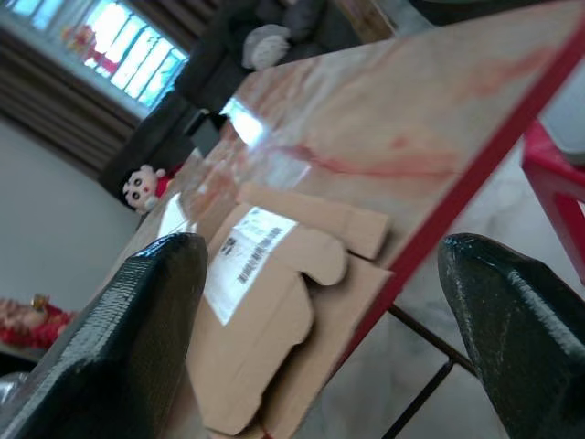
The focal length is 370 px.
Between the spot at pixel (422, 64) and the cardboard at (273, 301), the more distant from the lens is the spot at pixel (422, 64).
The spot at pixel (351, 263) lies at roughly 20.5 centimeters from the camera.
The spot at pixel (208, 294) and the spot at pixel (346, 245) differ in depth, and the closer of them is the spot at pixel (346, 245).
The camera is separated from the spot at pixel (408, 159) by 23.1 centimeters.
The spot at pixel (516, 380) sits 7.0 centimeters from the camera.
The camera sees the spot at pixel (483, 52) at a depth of 23.1 centimeters.
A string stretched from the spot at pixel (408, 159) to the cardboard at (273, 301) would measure 12.1 centimeters.
